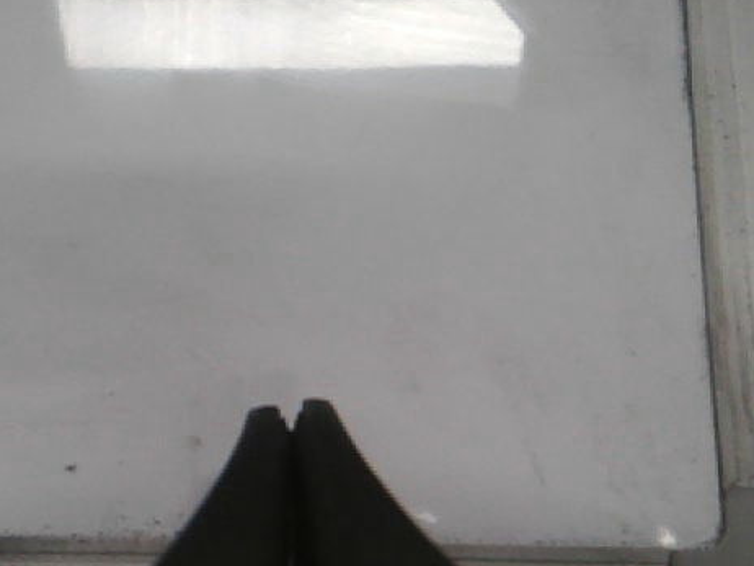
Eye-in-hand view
The end effector points straight at the rail at 743,201 after shifting 9 centimeters right and 2 centimeters up.
Ignoring sideways offset, the rail at 743,201 is ahead of the fingertips along the gripper's axis by 5 centimeters.
